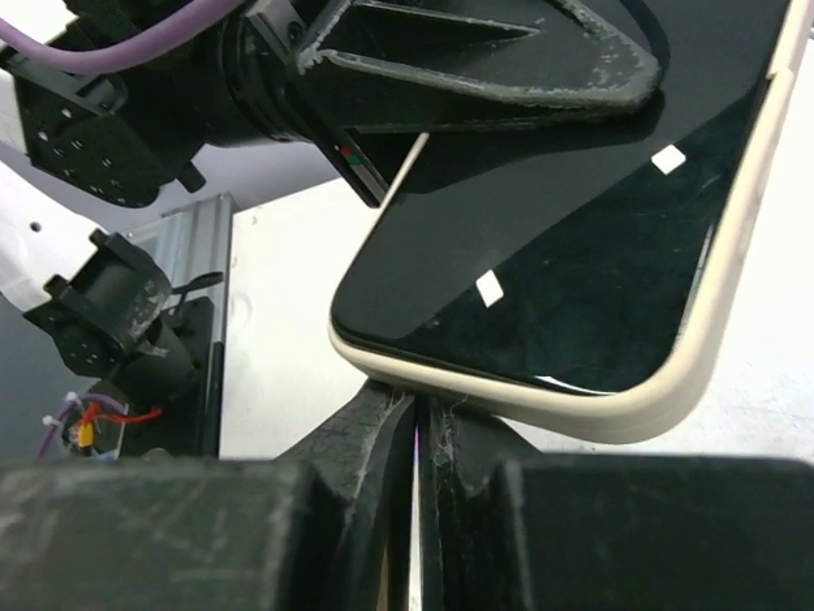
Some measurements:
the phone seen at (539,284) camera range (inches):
4
